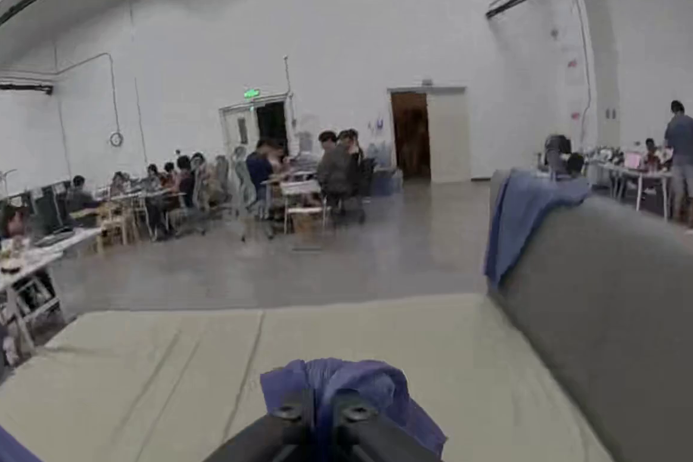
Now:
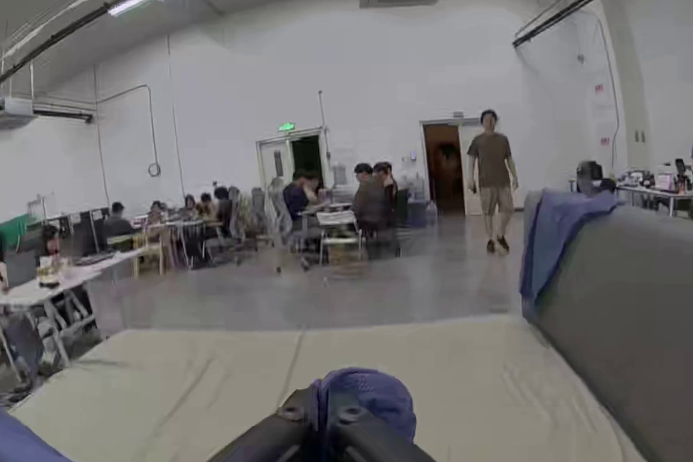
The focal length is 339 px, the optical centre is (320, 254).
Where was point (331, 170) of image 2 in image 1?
[296, 137]
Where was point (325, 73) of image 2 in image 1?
[292, 38]
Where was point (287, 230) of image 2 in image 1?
[251, 199]
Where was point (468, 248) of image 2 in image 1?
[433, 217]
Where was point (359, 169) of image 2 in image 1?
[323, 137]
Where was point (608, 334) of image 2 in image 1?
[573, 322]
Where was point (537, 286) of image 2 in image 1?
[501, 268]
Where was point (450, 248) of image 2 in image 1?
[415, 216]
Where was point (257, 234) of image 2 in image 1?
[221, 203]
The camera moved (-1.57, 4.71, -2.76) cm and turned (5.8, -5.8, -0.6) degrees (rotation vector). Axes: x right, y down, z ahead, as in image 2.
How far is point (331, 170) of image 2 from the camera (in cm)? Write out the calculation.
Same point in image 1: (296, 137)
Lens distortion: small
Corrected for the turn = (296, 137) rotated by (-5.8, 5.8, 0.6) degrees = (332, 174)
Disparity in y = 174 - 170 = 4 px, too small to triangulate
Estimated depth: about 707.5 cm
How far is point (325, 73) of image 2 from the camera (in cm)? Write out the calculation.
Same point in image 1: (292, 38)
Lens distortion: too large to triangulate
Estimated depth: about 662.4 cm
